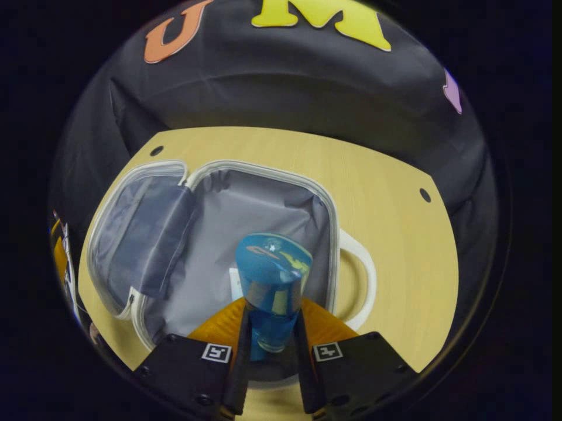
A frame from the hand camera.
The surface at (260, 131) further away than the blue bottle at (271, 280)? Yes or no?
yes
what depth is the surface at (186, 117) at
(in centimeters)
42.8 cm
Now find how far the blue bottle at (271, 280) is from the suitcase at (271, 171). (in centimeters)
19.8 cm
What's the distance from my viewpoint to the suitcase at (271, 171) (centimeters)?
25.0 cm
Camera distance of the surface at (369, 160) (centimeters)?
40.9 cm
